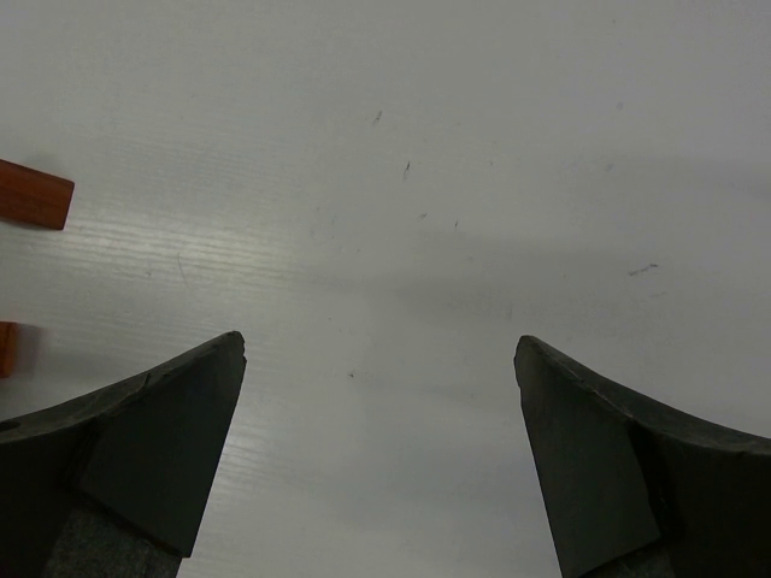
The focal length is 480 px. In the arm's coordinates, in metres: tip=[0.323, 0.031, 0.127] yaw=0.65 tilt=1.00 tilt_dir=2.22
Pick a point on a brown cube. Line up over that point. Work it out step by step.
Brown cube: at (36, 198)
Where the gripper would land: (385, 344)
Error right in the image ≈ -0.193 m
Error up in the image ≈ 0.079 m
Image right, in the arm's axes = (cos(yaw), sin(yaw)) = (cos(0.65), sin(0.65)) = (0.796, 0.605)
Image up, in the arm's axes = (-sin(yaw), cos(yaw)) = (-0.605, 0.796)
Move = error right × image right + error up × image up = -0.193 × (0.796, 0.605) + 0.079 × (-0.605, 0.796) = (-0.201, -0.054) m
Goal = tip + move = (0.323, 0.031) + (-0.201, -0.054) = (0.122, -0.023) m
Length of the move = √((-0.201)² + (-0.054)²) = 0.208 m
Lined up before moving (within 0.02 m)? 0.208 ≥ 0.02, so no
